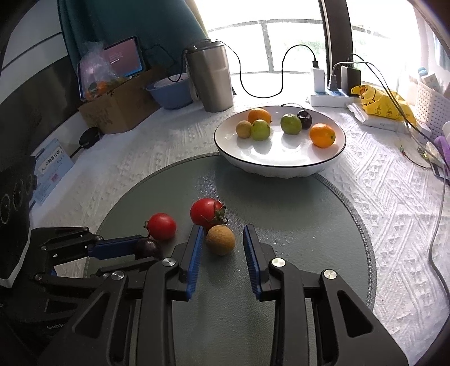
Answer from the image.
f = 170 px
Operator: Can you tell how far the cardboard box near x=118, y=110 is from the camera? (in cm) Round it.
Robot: 36 cm
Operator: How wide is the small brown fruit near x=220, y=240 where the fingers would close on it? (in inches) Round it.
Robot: 1 in
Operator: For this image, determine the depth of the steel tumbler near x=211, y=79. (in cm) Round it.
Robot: 31 cm
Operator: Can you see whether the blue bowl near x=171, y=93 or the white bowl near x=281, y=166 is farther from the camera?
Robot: the blue bowl
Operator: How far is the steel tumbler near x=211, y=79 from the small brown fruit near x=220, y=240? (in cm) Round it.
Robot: 32 cm
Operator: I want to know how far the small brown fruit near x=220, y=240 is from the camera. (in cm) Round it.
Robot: 13 cm
